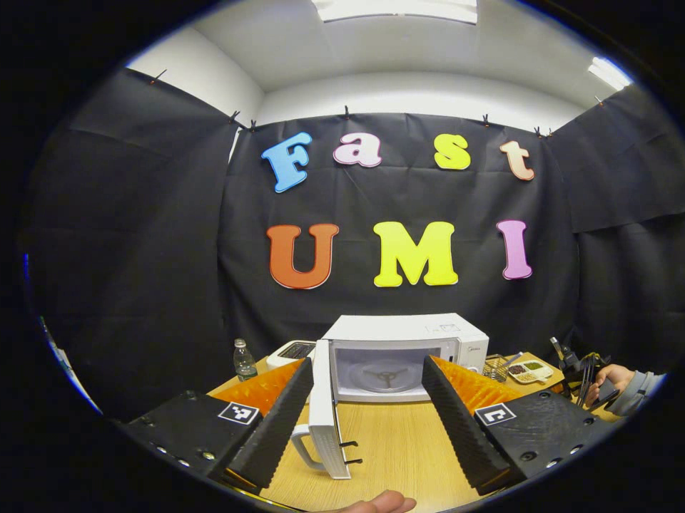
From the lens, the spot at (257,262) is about 902 mm away.
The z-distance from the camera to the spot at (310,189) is 950 mm.
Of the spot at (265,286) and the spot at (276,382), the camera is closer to the spot at (276,382).
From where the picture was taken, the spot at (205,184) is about 825 mm away.
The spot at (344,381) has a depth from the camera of 519 mm.
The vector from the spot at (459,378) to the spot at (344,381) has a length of 519 mm.
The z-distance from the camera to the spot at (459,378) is 97 mm.
